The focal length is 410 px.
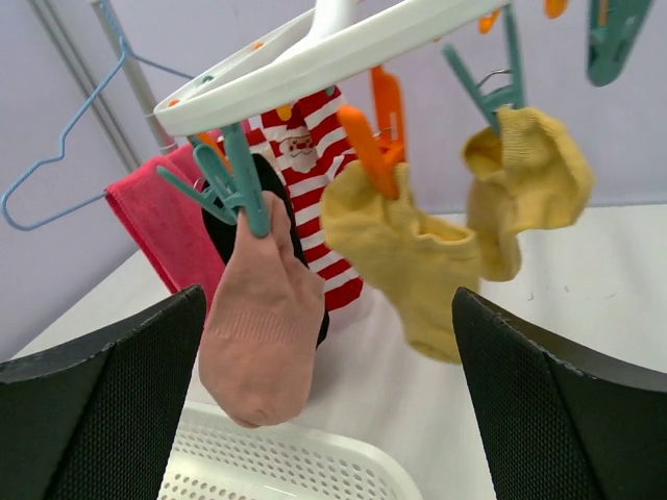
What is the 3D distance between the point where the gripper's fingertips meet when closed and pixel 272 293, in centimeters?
12.0

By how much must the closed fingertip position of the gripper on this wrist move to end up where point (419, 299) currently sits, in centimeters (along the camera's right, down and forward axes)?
(5.1, 1.1, 8.6)

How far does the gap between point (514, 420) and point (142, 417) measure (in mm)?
93

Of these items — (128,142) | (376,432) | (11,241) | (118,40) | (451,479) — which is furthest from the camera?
(128,142)

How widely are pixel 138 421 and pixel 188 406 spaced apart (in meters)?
0.31

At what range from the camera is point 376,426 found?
40.2 cm

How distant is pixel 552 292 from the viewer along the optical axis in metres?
0.48

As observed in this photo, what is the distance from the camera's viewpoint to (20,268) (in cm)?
73.7

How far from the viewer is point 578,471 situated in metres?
0.07

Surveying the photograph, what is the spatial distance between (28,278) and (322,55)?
82.5cm

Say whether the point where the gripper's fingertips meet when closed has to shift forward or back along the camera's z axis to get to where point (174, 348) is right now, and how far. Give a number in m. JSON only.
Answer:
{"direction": "back", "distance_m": 0.027}

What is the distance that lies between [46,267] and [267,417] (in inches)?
28.50

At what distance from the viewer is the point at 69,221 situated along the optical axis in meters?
0.81

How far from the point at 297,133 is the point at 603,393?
40.9cm

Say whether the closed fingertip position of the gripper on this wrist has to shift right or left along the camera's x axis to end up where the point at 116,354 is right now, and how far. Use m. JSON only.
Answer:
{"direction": "left", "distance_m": 0.046}

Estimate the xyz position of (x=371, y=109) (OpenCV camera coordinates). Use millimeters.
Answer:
(59, -225, 655)

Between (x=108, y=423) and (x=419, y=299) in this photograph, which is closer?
(x=108, y=423)

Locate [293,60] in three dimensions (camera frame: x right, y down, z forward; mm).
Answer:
(-17, -77, 166)

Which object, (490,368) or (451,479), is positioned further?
(451,479)

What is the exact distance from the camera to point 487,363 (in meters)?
0.12

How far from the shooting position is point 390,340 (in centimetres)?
49.1

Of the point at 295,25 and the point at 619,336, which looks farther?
the point at 619,336

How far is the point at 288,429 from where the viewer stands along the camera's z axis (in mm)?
326

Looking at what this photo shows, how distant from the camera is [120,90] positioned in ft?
2.71

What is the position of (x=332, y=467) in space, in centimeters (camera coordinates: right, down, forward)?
(-0.2, 17.1, 31.9)

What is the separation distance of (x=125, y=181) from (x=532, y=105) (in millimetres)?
534

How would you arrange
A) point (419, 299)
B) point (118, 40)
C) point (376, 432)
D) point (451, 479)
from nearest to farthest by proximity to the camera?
point (419, 299), point (451, 479), point (376, 432), point (118, 40)
